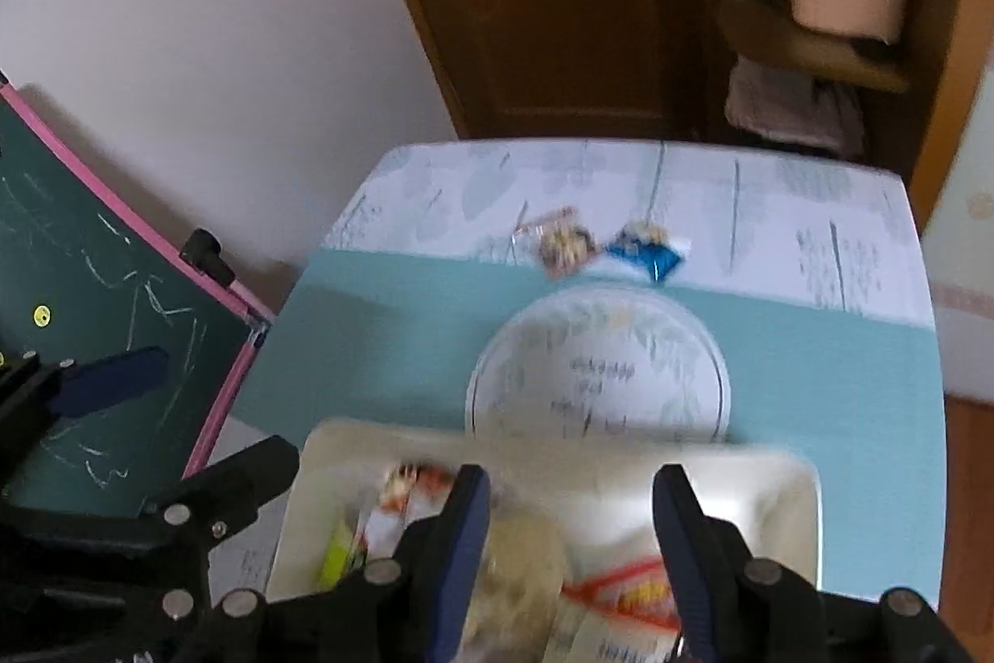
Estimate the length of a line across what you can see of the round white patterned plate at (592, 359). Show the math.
Real size ≈ 19.9 cm
Edge pixels: (480, 359), (724, 364)
Size in the image = √((724 - 480)² + (364 - 359)²) = 244 px
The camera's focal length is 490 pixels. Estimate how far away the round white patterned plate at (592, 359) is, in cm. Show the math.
Distance from the camera = focal length · real size / size in the image = 490 · 19.9 / 244 = 40.0 cm
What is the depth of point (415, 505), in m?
0.294
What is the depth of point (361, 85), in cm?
112.4
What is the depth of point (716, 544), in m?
0.088
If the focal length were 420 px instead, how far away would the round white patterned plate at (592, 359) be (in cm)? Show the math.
Distance from the camera = focal length · real size / size in the image = 420 · 19.9 / 244 = 34.3 cm
